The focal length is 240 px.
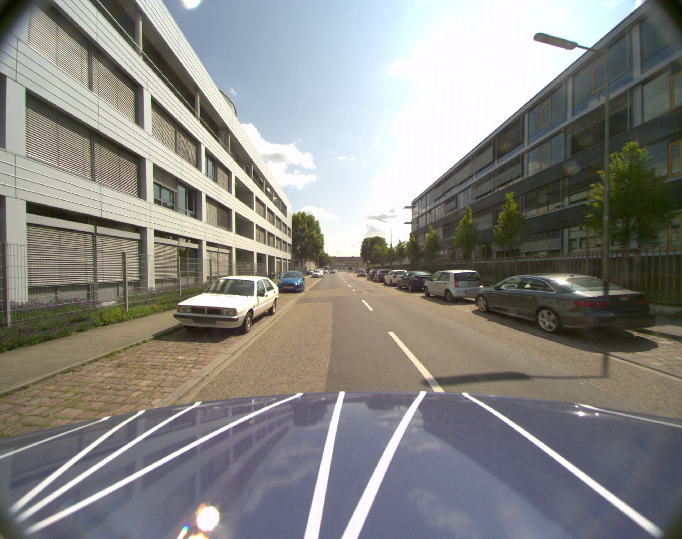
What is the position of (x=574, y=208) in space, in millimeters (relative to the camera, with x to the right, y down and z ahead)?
(16818, -4621, 17372)

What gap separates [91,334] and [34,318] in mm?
1099

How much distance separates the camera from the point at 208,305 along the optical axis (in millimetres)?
5964

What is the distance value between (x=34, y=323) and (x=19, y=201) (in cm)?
456

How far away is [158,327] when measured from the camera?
21.5ft

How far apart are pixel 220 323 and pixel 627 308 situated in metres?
8.70

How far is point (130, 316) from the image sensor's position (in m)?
6.87

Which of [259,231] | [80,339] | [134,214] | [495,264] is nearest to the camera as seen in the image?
[80,339]

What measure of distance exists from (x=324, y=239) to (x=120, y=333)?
50.6m

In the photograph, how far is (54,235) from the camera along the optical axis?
770 cm

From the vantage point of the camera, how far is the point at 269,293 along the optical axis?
27.5ft

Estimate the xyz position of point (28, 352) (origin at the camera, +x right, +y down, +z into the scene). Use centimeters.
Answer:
(-583, 148, 445)

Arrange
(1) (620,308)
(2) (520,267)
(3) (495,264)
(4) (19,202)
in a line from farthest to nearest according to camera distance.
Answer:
(3) (495,264), (2) (520,267), (4) (19,202), (1) (620,308)

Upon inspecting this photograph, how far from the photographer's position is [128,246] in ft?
34.3

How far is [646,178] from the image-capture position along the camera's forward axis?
27.8 feet

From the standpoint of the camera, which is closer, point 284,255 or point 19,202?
point 19,202

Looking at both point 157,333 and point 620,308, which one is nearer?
point 620,308

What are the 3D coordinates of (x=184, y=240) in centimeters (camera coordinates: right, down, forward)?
(-958, -193, 1453)

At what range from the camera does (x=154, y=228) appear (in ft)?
38.2

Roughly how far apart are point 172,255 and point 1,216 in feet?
23.3

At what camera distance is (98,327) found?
5.89m

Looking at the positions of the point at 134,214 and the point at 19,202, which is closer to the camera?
the point at 19,202

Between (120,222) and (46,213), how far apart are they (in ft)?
7.39
